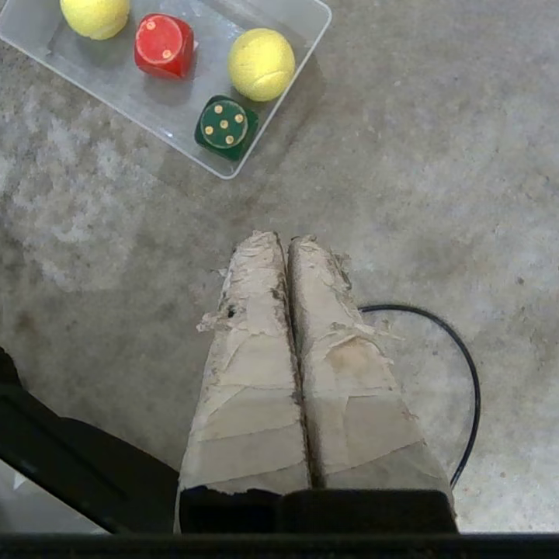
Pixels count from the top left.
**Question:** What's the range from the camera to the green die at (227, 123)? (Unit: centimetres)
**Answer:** about 48.9 cm

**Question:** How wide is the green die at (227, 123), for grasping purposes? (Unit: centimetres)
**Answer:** about 5.7 cm

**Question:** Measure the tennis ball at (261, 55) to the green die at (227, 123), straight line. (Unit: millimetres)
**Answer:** about 70 mm

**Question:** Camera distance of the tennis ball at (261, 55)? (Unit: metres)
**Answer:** about 0.472 m

